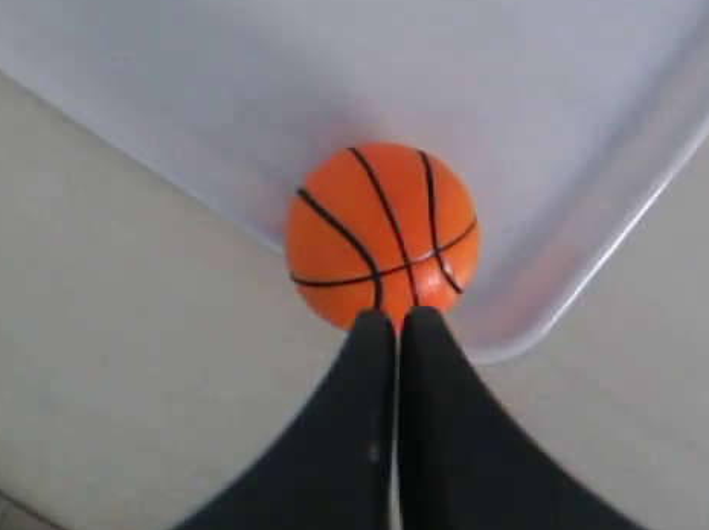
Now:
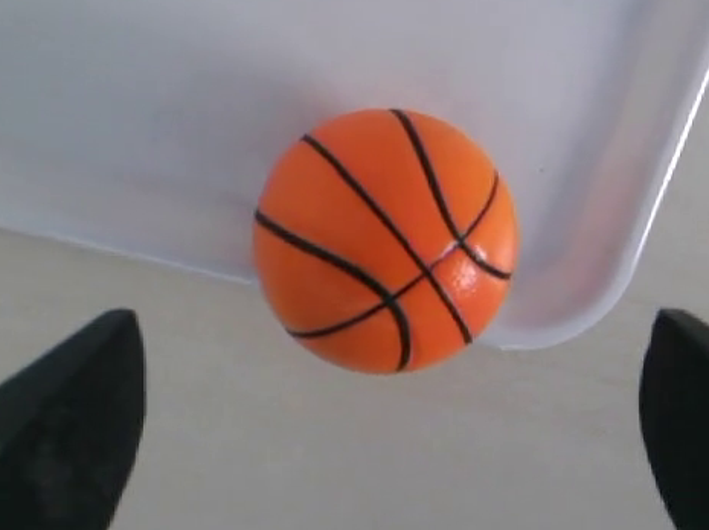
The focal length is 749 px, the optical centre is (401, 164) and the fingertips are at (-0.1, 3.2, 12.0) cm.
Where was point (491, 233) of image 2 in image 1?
[459, 257]
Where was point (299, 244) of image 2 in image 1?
[327, 218]
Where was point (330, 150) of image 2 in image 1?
[369, 163]
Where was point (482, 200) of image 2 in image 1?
[460, 231]
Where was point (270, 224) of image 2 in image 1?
[309, 199]
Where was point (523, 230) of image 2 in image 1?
[480, 267]
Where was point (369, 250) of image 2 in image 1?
[375, 238]
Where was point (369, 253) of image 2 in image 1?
[374, 239]
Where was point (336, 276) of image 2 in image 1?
[345, 248]
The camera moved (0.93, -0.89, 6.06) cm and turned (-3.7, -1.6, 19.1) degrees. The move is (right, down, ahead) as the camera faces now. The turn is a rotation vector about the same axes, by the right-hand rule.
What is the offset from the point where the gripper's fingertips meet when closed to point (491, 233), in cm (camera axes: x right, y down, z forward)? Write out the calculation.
Match in image 1: (459, 257)
Lens distortion: small
Without the rotation = (459, 257) rotated by (3.7, 1.6, -19.1) degrees = (499, 182)
Disparity in y = 182 - 233 = -51 px
Pixels from centre = 182 - 164 = 18 px
Depth = (focal length · move down - pixels from centre · move ahead) / disparity = (749 · (-0.89) - 18 · 6.06) / (-51) = (-666.61 - 109.08) / (-51) = -775.69 / (-51) = 15.2 cm
Right of the camera = (x - centre x) · depth / focal length = (491 - 401) · 15.2 / 749 = 1.8 cm
Down from the camera = (y - centre y) · depth / focal length = (233 - 164) · 15.2 / 749 = 1.4 cm
Offset = (right, down, depth) - fingertips = (1.8, 1.4, 15.2) - (-0.1, 3.2, 12.0) = (1.9, -1.8, 3.2) cm
If I closed now, would that point be between the fingertips? no
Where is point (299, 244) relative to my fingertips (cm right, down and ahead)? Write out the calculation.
Match in image 1: (327, 218)
Lens distortion: small
Without the rotation = (327, 218) rotated by (3.7, 1.6, -19.1) degrees = (362, 188)
Disparity in x = 362 - 299 = 63 px
Pixels from centre = 362 - 401 = -39 px
Depth = (focal length · move right - pixels from centre · move ahead) / disparity = (749 · 0.93 - (-39) · 6.06) / 63 = (696.57 - (-236.34)) / 63 = 932.91 / 63 = 14.8 cm
Right of the camera = (x - centre x) · depth / focal length = (299 - 401) · 14.8 / 749 = -2.0 cm
Down from the camera = (y - centre y) · depth / focal length = (244 - 164) · 14.8 / 749 = 1.6 cm
Offset = (right, down, depth) - fingertips = (-2.0, 1.6, 14.8) - (-0.1, 3.2, 12.0) = (-1.9, -1.6, 2.8) cm
If I closed now, would that point be between the fingertips? no
